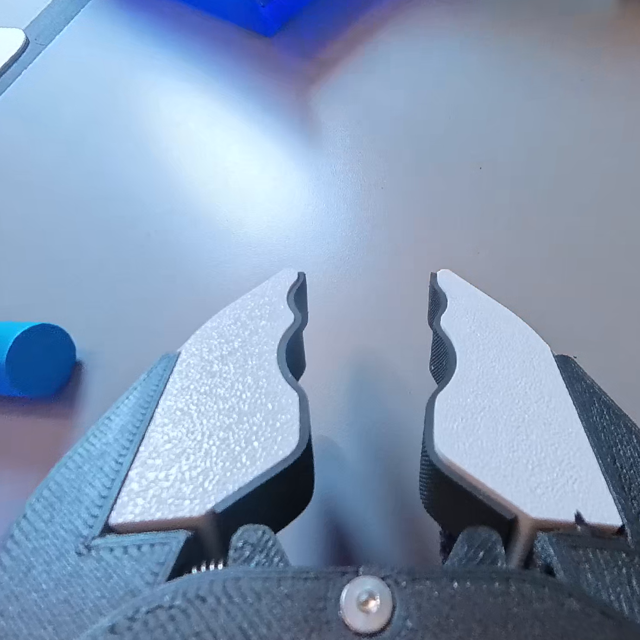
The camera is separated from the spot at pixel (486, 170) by 0.182 m.
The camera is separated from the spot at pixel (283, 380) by 0.088 m.
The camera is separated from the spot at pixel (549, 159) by 0.174 m.
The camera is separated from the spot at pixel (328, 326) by 0.175 m.
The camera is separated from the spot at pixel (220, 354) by 0.096 m.
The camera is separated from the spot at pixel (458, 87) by 0.208 m.
